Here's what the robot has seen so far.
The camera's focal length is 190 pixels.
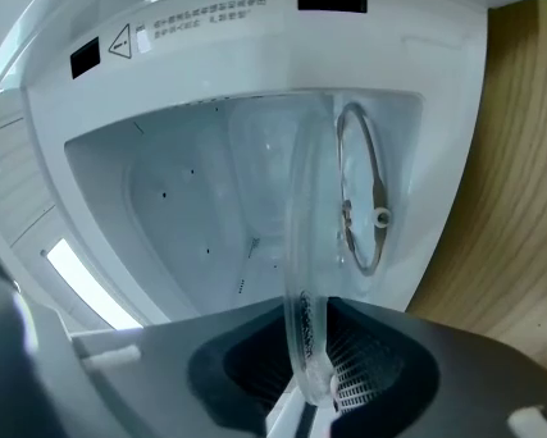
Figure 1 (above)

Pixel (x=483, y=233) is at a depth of 6.3 cm.
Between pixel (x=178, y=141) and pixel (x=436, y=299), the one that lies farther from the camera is pixel (x=178, y=141).
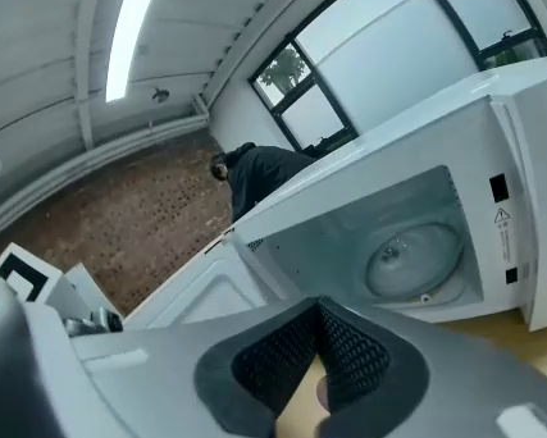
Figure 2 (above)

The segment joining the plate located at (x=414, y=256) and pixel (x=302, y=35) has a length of 296.9 cm.
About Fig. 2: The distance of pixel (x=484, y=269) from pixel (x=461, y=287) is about 6.4 cm.
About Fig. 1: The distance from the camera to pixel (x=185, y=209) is 24.0 cm.
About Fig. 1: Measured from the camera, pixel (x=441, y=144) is 5.6 cm away.
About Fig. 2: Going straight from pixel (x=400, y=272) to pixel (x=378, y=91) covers 242.9 cm.
